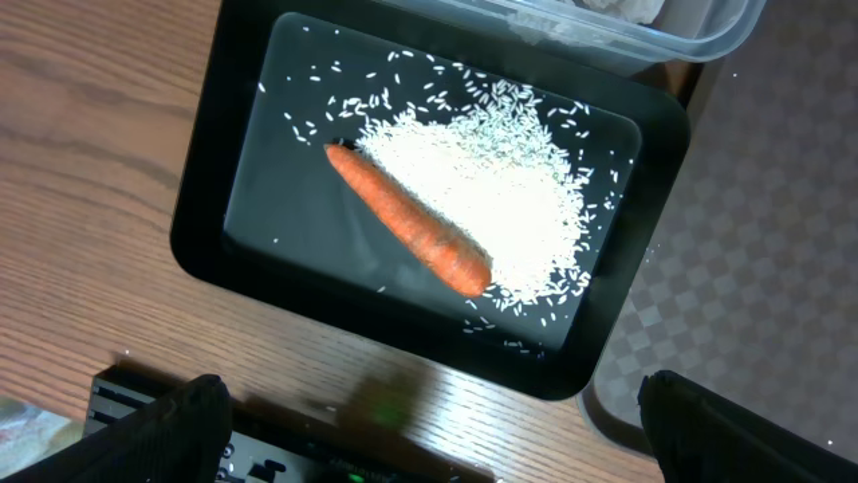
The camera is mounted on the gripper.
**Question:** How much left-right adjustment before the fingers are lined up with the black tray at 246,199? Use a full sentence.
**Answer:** The left-right offset of the black tray at 246,199 with respect to the end effector is 12.8 centimetres left.

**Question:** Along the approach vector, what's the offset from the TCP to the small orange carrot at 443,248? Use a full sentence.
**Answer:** The along-axis distance from the fingertips to the small orange carrot at 443,248 works out to 16.8 centimetres.

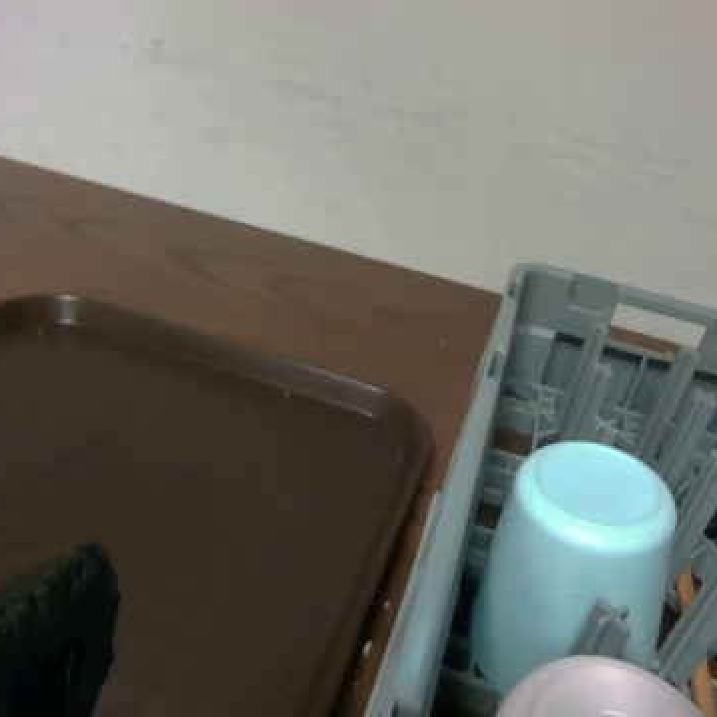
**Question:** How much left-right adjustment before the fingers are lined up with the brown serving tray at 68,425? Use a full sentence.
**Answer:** The left-right offset of the brown serving tray at 68,425 with respect to the end effector is 19.1 centimetres left.

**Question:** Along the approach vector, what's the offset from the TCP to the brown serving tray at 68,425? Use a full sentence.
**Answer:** The along-axis distance from the fingertips to the brown serving tray at 68,425 works out to 23.1 centimetres.

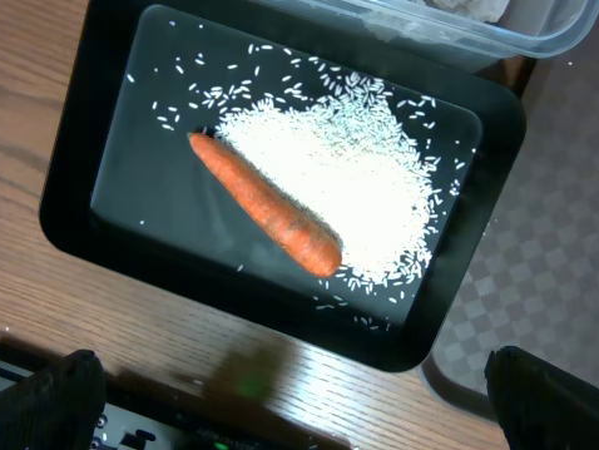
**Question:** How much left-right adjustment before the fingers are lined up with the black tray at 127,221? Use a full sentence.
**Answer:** The left-right offset of the black tray at 127,221 with respect to the end effector is 12.3 centimetres left.

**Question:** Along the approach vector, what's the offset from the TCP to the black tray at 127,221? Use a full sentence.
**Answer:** The along-axis distance from the fingertips to the black tray at 127,221 works out to 20.3 centimetres.

